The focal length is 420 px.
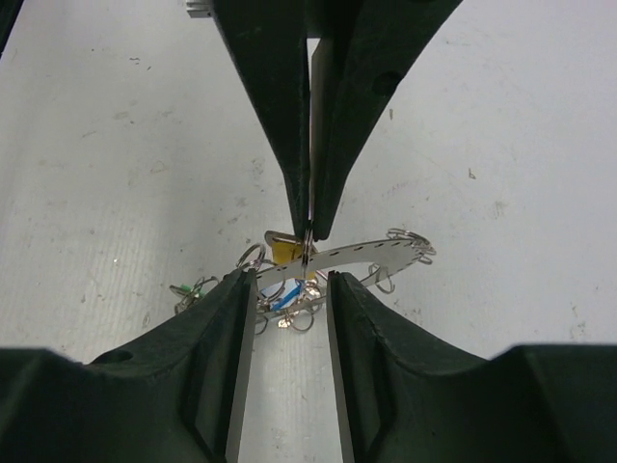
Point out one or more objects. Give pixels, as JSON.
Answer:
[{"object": "keyring", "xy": [366, 257]}]

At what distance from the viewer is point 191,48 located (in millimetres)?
383

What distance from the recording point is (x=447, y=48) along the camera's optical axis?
17.35 inches

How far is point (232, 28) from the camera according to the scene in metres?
0.09

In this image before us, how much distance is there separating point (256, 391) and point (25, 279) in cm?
17.8

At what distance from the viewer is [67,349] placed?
0.27m

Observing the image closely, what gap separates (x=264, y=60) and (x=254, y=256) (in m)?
0.23

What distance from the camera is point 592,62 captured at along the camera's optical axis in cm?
47.2

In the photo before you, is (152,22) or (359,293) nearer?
(359,293)

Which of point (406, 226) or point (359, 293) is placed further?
point (406, 226)

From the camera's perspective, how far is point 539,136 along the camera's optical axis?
0.41 metres

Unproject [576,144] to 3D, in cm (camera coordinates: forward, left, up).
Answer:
(42.0, -26.8, 8.7)

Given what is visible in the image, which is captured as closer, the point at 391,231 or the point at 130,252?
the point at 130,252

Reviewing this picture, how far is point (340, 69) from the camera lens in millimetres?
107

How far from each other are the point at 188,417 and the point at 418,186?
0.33m

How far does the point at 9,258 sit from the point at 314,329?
222 millimetres

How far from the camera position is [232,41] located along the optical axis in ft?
0.31

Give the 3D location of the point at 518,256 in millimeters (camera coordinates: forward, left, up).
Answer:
(359, -178, -21)
